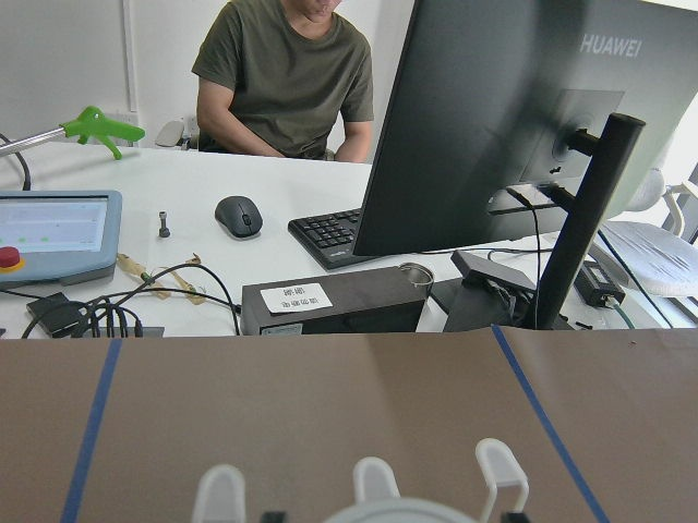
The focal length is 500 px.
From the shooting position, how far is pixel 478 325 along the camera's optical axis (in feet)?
2.261

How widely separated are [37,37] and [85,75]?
20.5 cm

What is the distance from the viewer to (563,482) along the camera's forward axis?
0.428m

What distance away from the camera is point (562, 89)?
570 millimetres

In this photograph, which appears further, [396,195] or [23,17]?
[23,17]

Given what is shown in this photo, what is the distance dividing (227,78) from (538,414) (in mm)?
1189

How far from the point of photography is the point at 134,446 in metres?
0.390

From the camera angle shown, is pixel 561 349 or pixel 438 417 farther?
pixel 561 349

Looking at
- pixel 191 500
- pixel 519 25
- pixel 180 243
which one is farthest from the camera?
pixel 180 243

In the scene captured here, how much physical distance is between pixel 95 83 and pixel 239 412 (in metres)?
2.105

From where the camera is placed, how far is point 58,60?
2015mm

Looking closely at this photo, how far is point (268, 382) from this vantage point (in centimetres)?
46.3

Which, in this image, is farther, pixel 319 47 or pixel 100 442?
pixel 319 47

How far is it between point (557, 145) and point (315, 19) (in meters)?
0.950

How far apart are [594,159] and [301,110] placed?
3.218 feet

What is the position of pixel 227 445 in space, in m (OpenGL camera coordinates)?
(-0.099, -0.149, -0.404)

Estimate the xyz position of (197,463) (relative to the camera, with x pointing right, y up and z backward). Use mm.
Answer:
(-117, -157, -388)

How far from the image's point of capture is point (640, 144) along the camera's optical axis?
0.726m

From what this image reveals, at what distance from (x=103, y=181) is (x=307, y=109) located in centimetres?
66.3

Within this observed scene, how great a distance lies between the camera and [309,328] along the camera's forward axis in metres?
0.609

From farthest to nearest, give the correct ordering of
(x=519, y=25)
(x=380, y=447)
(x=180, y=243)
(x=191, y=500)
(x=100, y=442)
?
(x=180, y=243)
(x=519, y=25)
(x=380, y=447)
(x=100, y=442)
(x=191, y=500)

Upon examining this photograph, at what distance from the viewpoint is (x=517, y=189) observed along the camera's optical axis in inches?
25.39

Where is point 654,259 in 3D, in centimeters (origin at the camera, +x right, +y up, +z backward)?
(102.2, 0.0, -169.0)
